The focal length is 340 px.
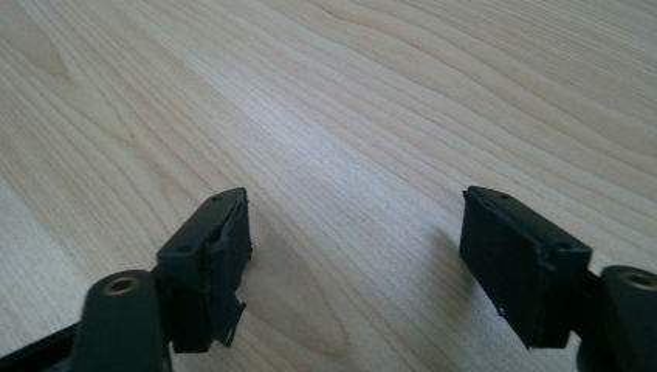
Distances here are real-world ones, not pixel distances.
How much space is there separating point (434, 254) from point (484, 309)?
21 millimetres

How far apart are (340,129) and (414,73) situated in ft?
0.150

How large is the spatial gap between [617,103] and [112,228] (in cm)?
20.1

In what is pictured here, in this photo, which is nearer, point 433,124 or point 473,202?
point 473,202

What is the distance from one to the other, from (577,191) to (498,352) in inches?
2.61

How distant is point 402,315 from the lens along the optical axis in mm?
99

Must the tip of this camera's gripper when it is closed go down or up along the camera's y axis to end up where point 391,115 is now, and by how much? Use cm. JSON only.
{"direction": "up", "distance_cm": 3.5}

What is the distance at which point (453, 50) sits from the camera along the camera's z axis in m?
0.155

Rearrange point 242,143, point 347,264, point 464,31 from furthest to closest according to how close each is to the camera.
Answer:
1. point 464,31
2. point 242,143
3. point 347,264

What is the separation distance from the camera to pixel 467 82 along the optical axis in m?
0.145

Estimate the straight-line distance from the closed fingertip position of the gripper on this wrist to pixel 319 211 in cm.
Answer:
1.2

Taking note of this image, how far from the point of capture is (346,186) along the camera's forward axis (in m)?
0.120

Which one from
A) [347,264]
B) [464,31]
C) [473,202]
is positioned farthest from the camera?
[464,31]

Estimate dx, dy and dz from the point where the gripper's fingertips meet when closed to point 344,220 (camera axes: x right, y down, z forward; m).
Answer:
(-0.003, 0.005, 0.001)

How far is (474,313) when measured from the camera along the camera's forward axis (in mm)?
100

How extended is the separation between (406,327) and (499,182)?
6.2 cm

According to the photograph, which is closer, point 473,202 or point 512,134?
point 473,202

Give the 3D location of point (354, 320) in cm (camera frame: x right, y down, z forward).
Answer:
(0.8, 3.9, 9.9)

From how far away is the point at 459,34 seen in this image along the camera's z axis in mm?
160

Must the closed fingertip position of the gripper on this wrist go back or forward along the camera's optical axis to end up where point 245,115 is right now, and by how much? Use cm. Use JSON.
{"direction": "forward", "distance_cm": 2.2}

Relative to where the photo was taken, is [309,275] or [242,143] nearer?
[309,275]

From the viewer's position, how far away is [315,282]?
104 millimetres

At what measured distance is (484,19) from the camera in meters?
0.166

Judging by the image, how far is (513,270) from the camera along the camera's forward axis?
0.070 metres

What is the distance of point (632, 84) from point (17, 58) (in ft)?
0.882

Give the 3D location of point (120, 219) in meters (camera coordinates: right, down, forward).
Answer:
(-0.070, 0.011, 0.113)

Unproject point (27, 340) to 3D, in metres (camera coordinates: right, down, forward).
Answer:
(-0.086, 0.044, 0.096)
